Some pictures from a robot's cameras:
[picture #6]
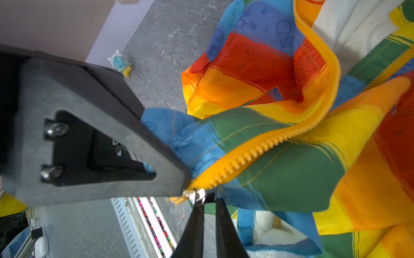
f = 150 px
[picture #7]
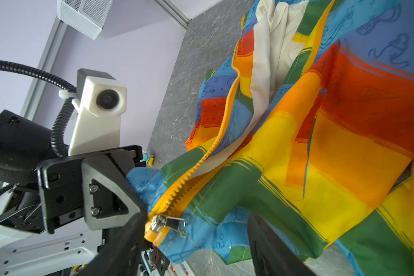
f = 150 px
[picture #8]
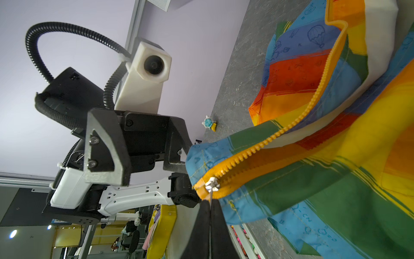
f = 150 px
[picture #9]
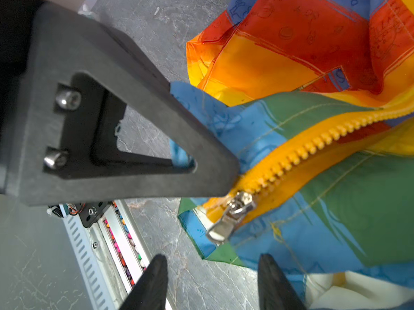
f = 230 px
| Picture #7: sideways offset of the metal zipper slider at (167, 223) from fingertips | 0.019 m left |
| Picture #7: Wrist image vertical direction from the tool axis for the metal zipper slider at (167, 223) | down |
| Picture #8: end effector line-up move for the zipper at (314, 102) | 0.092 m right, 0.047 m up |
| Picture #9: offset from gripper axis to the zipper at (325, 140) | 0.042 m right, 0.049 m up |
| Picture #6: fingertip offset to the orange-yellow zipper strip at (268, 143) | 0.031 m right, 0.046 m up, 0.000 m forward |
